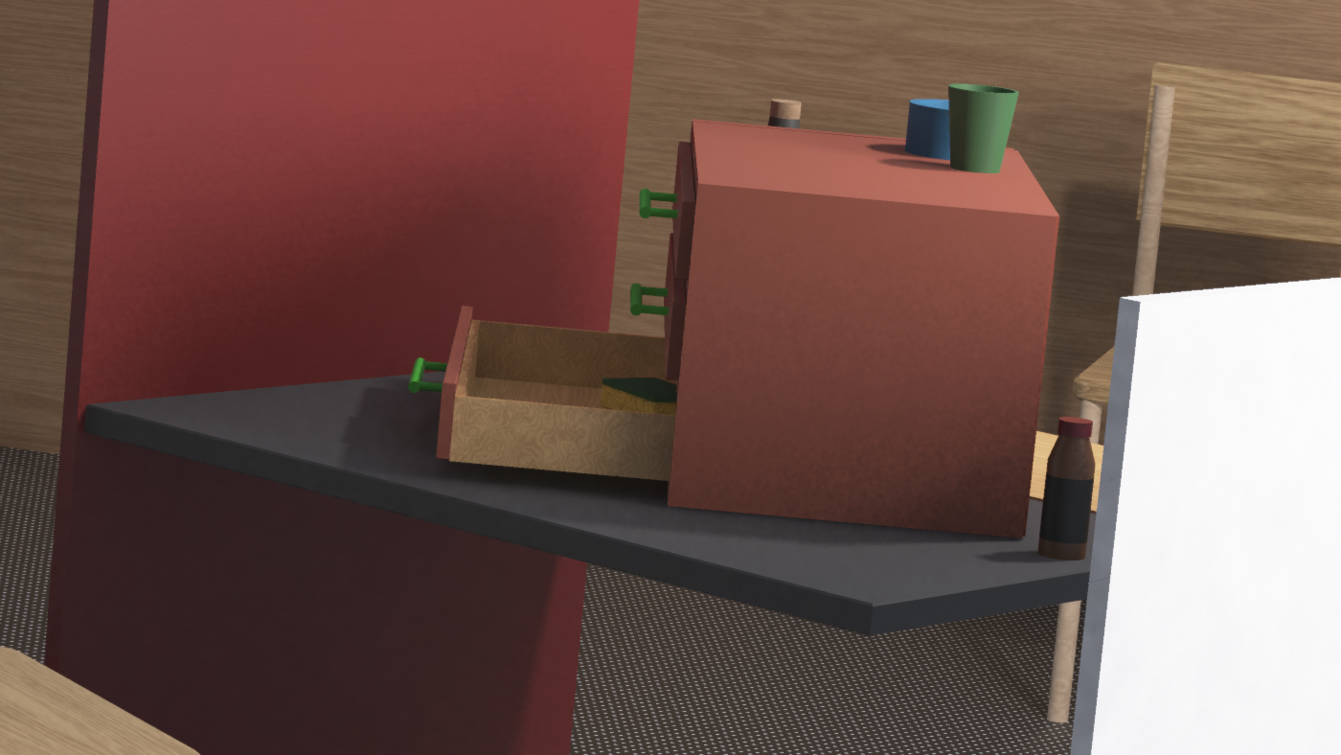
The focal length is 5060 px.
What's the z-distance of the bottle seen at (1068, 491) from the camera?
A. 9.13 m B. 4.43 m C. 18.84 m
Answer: B.
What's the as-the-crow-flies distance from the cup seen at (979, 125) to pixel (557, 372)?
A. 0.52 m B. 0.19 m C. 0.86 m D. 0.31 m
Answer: A.
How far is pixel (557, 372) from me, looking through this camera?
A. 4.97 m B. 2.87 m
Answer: A.
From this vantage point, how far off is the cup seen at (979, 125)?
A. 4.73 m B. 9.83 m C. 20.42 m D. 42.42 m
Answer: A.
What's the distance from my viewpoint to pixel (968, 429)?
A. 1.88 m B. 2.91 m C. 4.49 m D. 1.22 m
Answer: C.
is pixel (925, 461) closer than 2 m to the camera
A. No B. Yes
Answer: A.
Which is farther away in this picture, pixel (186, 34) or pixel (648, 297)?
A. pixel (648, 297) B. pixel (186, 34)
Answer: A.
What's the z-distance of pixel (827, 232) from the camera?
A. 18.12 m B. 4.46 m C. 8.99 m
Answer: B.
